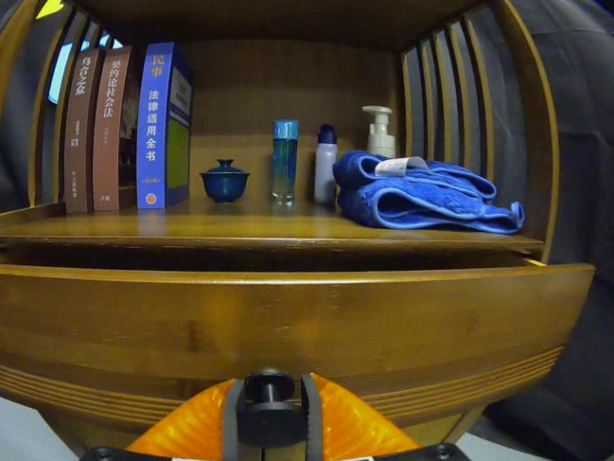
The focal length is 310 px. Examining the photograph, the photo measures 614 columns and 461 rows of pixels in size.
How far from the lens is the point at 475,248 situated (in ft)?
0.747

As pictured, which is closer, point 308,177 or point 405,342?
point 405,342

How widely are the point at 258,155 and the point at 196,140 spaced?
11.4 centimetres

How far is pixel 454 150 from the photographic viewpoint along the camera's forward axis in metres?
0.409

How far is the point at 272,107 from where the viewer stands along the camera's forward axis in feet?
1.667

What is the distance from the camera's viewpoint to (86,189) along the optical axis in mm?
313

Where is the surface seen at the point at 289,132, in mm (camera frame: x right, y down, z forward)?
(-23, -161, 421)

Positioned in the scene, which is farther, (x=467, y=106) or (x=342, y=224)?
(x=467, y=106)

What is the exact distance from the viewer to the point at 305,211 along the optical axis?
1.170ft

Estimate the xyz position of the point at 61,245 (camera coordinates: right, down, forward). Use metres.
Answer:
(-0.179, 0.008, 0.175)

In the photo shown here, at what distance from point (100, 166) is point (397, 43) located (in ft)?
1.835

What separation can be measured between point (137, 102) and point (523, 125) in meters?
0.935

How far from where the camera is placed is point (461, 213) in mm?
263

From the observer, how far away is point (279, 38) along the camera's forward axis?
1.580ft

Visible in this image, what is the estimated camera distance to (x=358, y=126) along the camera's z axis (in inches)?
21.26

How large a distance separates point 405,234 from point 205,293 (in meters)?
0.169

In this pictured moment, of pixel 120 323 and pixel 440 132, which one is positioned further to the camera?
pixel 440 132
